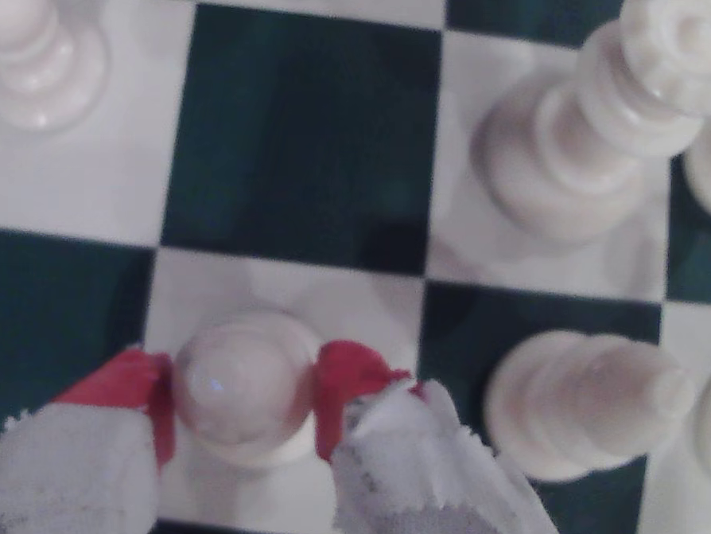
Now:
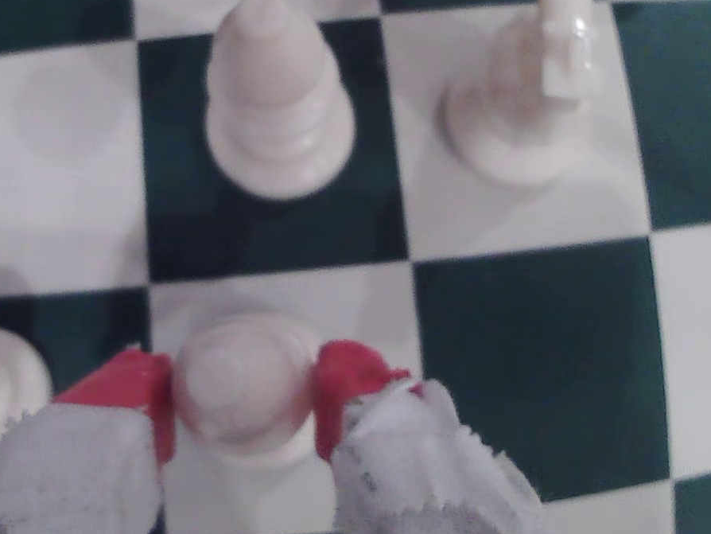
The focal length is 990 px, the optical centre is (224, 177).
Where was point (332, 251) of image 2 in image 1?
[573, 533]
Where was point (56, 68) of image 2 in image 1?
[334, 290]
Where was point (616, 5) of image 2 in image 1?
out of view
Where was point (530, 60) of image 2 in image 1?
out of view
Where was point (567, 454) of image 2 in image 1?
out of view
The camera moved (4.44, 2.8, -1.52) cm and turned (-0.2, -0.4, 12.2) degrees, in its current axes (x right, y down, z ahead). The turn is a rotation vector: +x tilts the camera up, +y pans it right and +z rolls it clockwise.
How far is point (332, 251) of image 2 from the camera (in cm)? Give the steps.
In image 1: (573, 533)
Lens distortion: too large to triangulate
Depth by eye ≈ 13.8 cm
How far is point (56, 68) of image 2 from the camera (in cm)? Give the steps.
In image 1: (334, 290)
Lens distortion: small
Without the rotation = (334, 290) rotated by (0.2, 0.4, -12.2) degrees = (362, 260)
Shift in x = 362 − 56 = 306 px
Pixels from centre = 362 − 224 = 138 px
Depth = (focal length × move right − pixels from centre × move ahead) / shift = (990 × 4.44 − 138 × (-1.52)) / 306 = (4395.6 − (-209.76)) / 306 = 4605.36 / 306 = 15.1 cm
